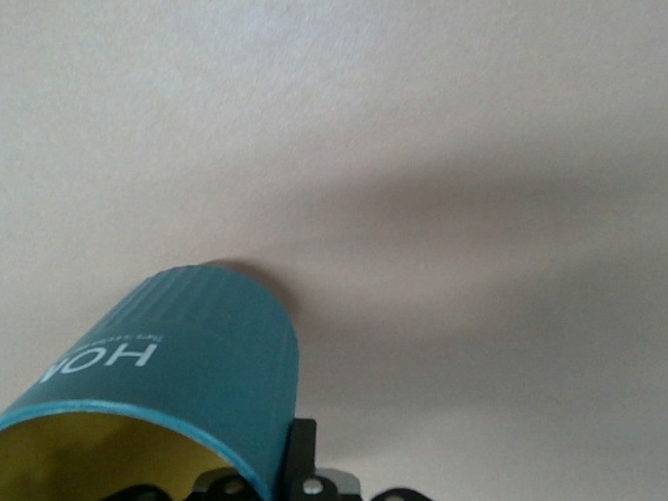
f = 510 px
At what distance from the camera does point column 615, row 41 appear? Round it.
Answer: 18 centimeters, roughly.
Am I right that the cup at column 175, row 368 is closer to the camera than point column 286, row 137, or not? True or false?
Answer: True.
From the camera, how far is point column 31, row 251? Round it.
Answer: The depth is 21 centimeters.
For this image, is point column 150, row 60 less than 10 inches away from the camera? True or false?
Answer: True.
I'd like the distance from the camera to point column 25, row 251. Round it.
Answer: I'd say 21 centimeters.
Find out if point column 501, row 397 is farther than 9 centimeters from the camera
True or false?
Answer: True.
